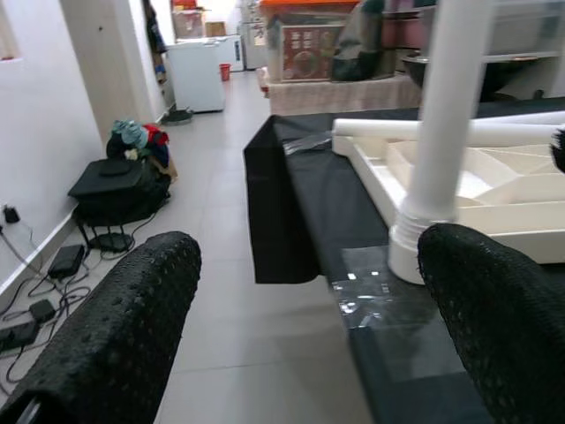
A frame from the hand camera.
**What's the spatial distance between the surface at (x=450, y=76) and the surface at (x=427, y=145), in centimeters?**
4.5

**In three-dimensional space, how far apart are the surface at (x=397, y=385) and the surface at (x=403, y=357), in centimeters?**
2.2

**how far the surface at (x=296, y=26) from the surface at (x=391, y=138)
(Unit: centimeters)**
81.1

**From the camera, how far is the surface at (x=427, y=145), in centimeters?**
24.2

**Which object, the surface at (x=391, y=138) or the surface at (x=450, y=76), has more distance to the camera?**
surface at (x=391, y=138)

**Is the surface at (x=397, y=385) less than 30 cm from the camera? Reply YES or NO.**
YES.

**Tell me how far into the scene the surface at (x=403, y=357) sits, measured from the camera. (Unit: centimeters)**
23.7

